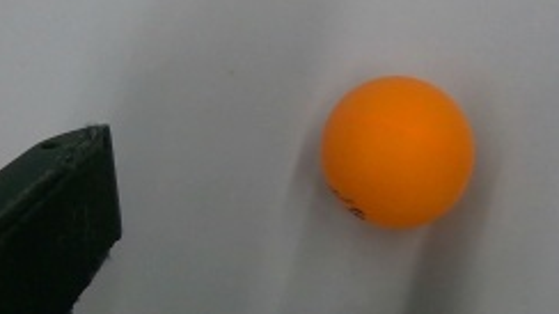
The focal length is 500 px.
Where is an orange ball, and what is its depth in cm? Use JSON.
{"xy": [399, 145], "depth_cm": 11.5}
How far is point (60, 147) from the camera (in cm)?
7.7
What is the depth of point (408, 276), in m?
0.142
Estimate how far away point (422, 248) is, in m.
0.144
